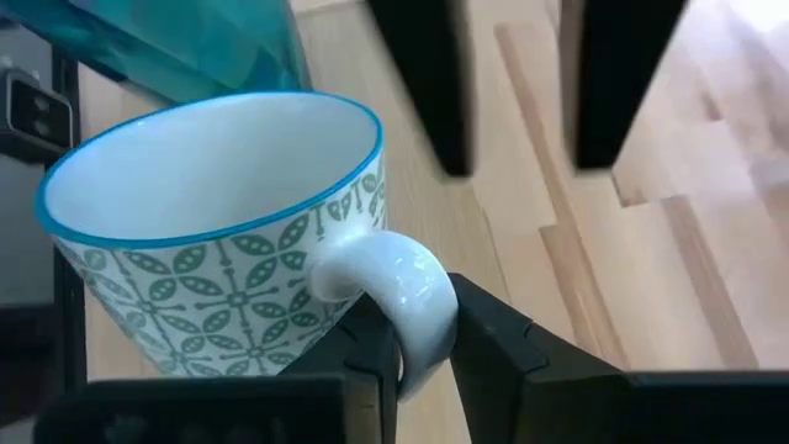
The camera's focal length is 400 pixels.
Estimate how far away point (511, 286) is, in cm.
25.6
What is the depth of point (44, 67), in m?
0.299
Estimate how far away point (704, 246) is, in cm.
25.4
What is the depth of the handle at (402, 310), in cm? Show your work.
True span: about 3.5 cm
Edge pixels: (343, 239), (443, 359)
Span in pixels = sqrt((443 - 343)^2 + (359 - 239)^2) = 156 px
Distance = focal length * true span / span in pixels = 400 * 3.5 / 156 = 9.0 cm
